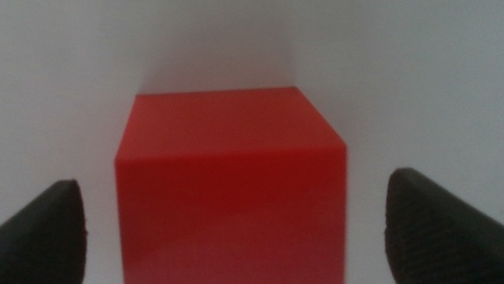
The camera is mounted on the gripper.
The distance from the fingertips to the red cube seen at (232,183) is 1.7 centimetres.
